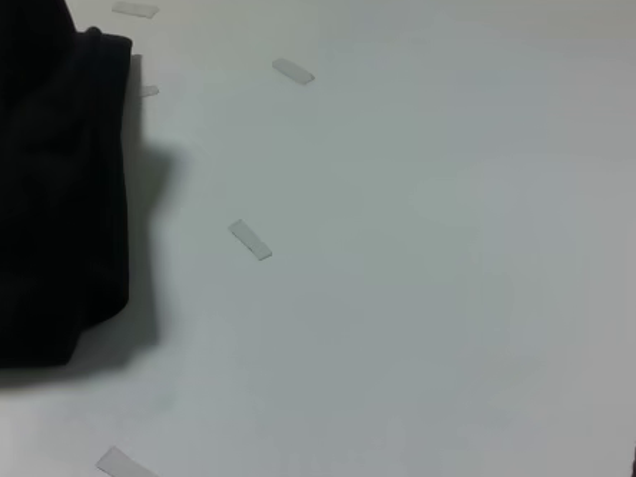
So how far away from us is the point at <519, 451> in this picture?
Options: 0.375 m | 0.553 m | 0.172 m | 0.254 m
0.375 m
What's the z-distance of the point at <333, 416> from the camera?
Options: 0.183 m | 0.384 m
0.384 m
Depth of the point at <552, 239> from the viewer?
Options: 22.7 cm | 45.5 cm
45.5 cm
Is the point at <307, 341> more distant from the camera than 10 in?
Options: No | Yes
Yes
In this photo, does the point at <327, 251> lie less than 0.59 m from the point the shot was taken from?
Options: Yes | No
Yes
